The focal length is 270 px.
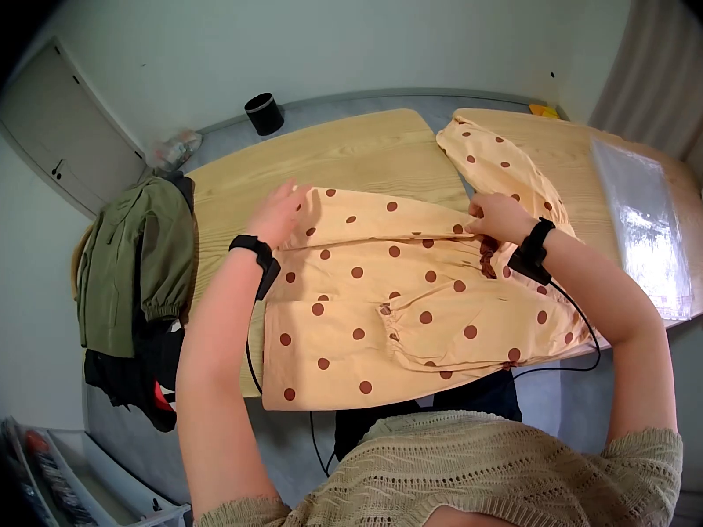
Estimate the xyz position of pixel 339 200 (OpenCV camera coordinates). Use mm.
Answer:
(-22, -112, 472)

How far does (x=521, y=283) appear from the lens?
355mm

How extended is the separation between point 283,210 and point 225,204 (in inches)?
9.98

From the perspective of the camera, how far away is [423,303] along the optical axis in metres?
0.366

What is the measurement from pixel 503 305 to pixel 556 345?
110mm

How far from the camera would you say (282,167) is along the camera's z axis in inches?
22.12

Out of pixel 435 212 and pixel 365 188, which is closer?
pixel 435 212

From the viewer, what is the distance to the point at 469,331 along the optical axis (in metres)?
0.320

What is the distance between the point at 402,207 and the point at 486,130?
0.917 feet

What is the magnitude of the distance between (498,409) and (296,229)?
52.8 cm

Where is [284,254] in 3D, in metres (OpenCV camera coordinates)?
(-0.119, -0.017, 0.468)

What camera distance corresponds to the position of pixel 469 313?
1.096 ft

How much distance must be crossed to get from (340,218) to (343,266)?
0.289 feet

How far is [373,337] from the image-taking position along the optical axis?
379mm

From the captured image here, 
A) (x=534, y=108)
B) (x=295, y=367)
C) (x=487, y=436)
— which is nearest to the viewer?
(x=487, y=436)

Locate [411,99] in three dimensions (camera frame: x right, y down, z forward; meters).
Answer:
(0.407, -1.205, 1.673)

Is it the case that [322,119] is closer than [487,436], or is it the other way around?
[487,436]

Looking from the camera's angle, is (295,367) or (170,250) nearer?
(295,367)

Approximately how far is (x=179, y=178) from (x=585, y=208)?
1.006 metres

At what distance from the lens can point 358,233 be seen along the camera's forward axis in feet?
1.435

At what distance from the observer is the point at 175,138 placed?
1662 millimetres

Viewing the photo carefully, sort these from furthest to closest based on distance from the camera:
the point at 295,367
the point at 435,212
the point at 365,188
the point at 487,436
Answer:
the point at 365,188
the point at 435,212
the point at 295,367
the point at 487,436

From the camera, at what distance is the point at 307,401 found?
36.0 cm
